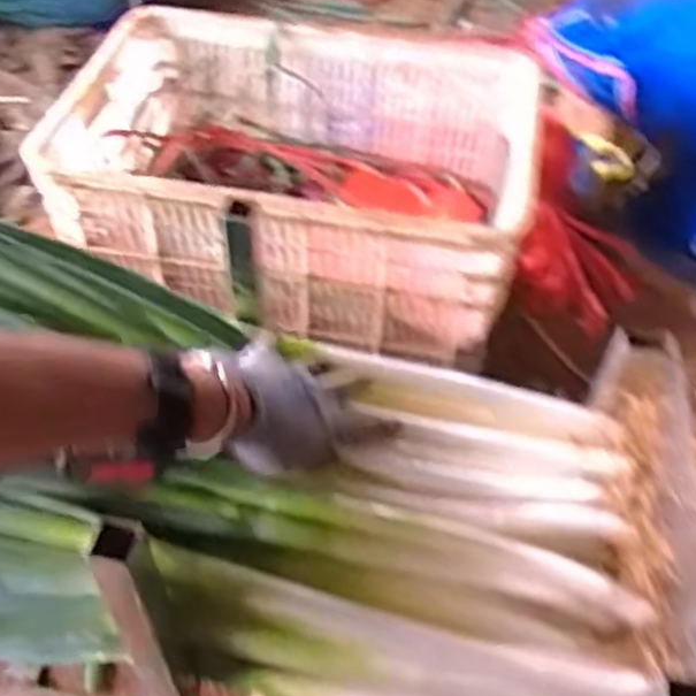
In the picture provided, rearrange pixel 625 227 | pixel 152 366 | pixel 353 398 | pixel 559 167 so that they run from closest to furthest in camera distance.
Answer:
pixel 152 366 < pixel 353 398 < pixel 559 167 < pixel 625 227

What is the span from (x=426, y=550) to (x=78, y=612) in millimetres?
237

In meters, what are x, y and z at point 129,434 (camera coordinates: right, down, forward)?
(-0.117, 0.046, 0.448)

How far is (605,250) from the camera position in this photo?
1091 millimetres

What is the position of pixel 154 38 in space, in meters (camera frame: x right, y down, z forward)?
(-0.247, -0.395, 1.072)

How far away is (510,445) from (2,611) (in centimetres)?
38.0

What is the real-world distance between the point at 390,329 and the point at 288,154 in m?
0.324

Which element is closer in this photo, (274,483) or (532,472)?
(274,483)

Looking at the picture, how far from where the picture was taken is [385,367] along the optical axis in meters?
0.673

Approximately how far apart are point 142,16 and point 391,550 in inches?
30.87

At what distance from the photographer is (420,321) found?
902 mm

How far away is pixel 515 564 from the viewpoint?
60.3 centimetres

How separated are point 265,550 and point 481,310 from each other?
38.9cm

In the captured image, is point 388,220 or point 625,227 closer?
point 388,220

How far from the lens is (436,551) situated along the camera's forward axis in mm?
597

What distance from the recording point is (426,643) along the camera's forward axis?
56.3 centimetres

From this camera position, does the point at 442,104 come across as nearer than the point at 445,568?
No

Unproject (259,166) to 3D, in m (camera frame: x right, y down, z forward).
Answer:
(-0.117, -0.239, 1.107)

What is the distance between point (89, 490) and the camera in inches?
21.11

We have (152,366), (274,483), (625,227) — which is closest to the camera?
(152,366)

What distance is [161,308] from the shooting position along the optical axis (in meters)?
0.596

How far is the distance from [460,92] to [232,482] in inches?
26.09

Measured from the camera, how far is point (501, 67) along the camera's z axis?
1005 mm
